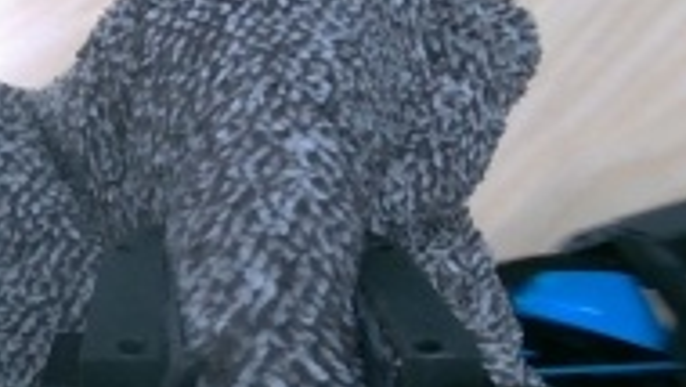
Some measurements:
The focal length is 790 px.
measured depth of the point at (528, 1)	295 mm
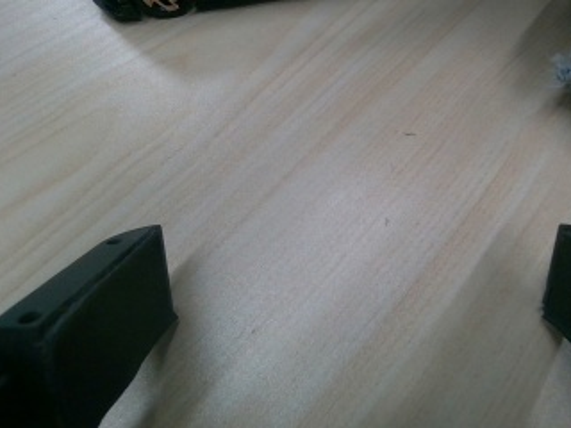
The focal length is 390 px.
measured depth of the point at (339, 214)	110 mm
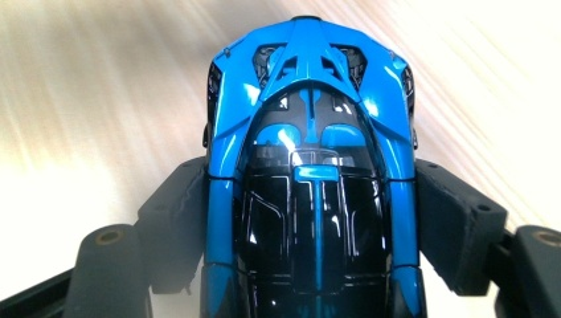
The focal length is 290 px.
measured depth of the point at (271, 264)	73 mm
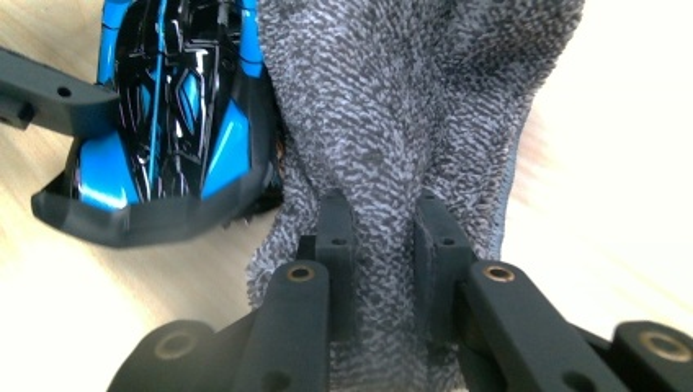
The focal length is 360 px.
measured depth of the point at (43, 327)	119 mm
